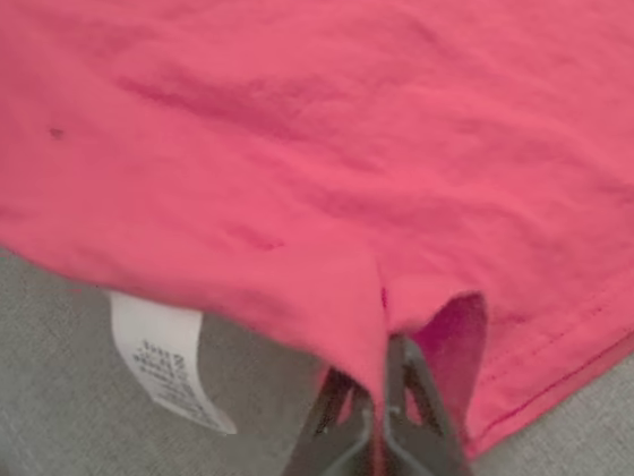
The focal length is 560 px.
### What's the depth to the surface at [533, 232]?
184mm

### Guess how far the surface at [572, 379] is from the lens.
170mm

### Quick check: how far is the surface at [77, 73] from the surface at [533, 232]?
174mm

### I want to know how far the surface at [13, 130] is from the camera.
211mm

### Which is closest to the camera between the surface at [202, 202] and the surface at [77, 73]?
the surface at [202, 202]

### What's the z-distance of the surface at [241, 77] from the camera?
212mm

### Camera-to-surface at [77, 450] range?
190mm

